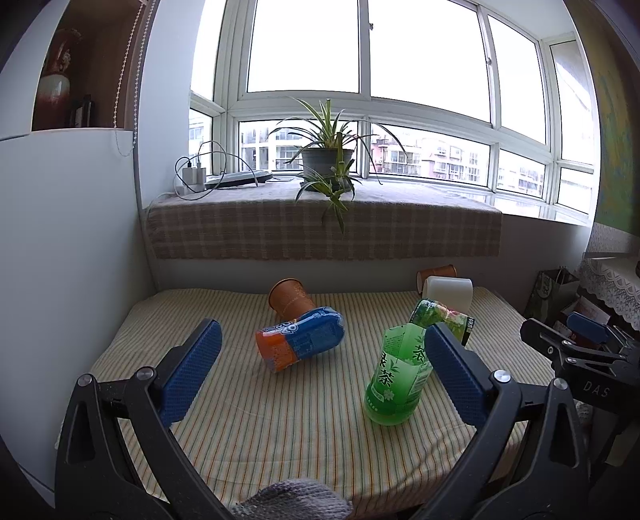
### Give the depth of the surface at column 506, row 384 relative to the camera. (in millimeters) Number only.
56

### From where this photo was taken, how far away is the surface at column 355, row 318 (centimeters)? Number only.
44.8

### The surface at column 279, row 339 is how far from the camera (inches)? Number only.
11.9

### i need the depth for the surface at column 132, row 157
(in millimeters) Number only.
424

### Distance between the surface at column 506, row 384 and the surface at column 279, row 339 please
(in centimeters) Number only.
28.1

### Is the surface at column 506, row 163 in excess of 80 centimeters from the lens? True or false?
true

